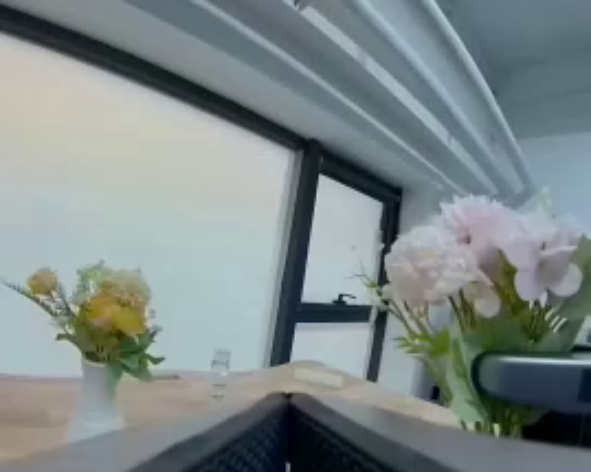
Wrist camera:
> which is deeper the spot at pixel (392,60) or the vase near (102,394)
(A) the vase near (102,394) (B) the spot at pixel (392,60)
B
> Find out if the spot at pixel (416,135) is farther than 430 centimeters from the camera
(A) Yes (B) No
B
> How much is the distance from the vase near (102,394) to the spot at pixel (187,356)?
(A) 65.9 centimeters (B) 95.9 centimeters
B
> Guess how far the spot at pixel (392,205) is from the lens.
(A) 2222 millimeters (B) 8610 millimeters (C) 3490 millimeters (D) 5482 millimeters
A
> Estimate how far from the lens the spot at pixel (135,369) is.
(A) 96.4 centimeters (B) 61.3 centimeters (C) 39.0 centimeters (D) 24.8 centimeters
C
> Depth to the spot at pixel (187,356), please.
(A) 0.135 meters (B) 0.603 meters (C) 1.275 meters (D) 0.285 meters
C
